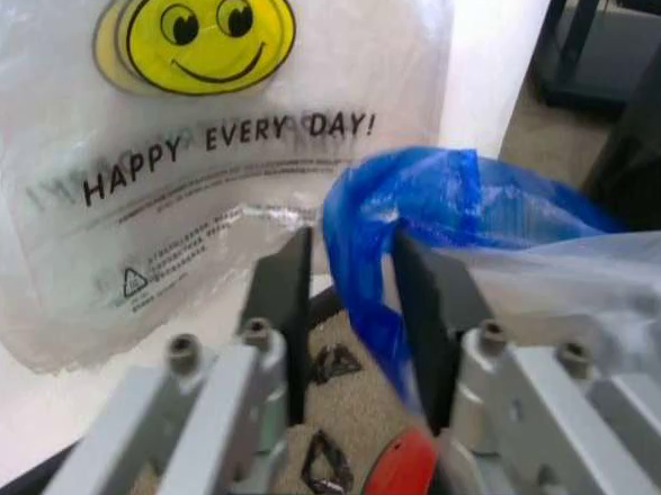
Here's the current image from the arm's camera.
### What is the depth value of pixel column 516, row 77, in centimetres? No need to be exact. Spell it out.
fifty-seven centimetres

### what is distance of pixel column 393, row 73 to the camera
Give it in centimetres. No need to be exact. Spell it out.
twenty-six centimetres

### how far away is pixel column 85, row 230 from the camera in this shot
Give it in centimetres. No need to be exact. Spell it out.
twenty-five centimetres

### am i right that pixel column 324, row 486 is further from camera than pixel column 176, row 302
yes

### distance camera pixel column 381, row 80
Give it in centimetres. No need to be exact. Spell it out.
twenty-seven centimetres

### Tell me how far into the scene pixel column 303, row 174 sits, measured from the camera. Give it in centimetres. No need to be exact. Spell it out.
thirty-one centimetres

